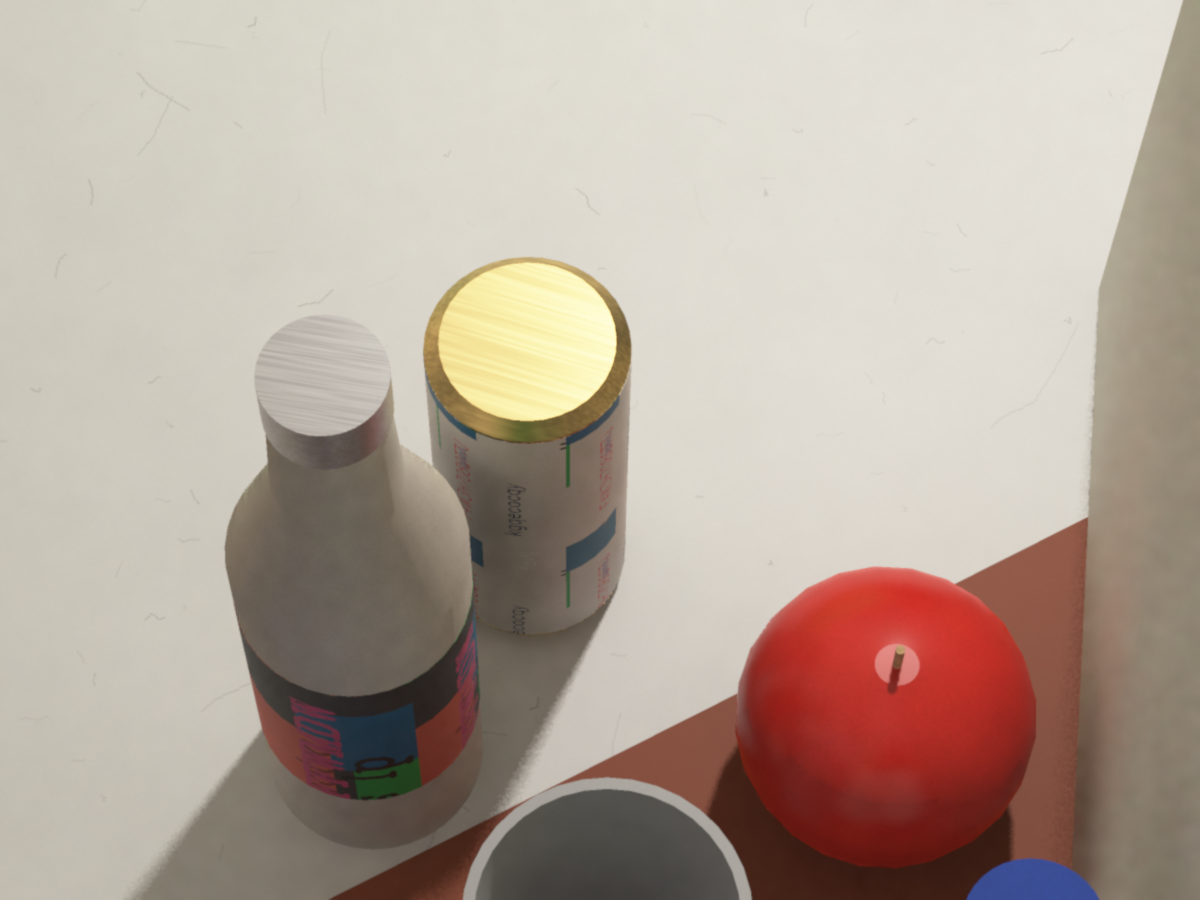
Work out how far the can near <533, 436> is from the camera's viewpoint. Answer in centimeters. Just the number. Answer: 85.8
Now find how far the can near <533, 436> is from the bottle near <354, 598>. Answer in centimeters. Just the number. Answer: 7.5
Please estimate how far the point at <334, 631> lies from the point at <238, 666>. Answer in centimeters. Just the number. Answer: 16.1
